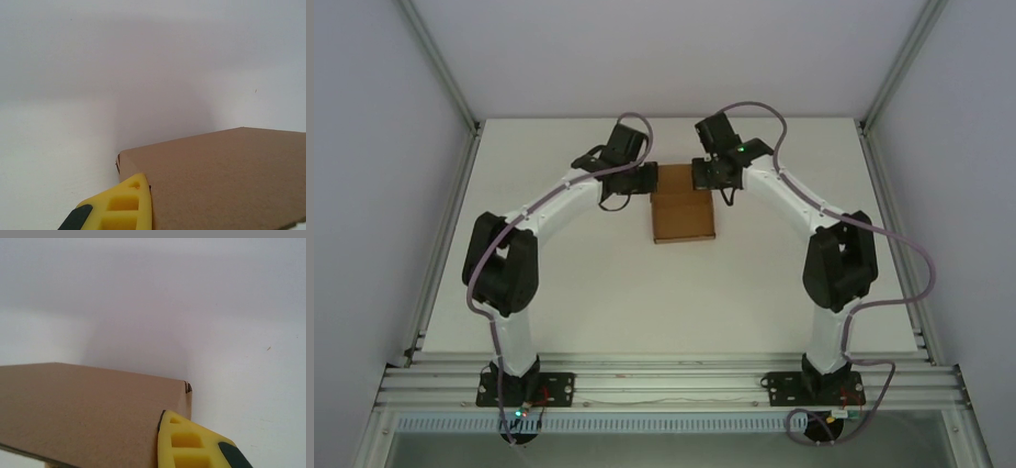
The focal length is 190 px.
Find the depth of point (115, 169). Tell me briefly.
Maybe 21.6 cm.
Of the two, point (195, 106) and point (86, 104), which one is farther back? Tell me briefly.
Farther: point (195, 106)
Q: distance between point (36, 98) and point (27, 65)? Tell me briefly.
3.8 cm
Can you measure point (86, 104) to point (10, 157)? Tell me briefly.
About 9.1 cm.
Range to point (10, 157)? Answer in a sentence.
I'd estimate 18.7 cm.
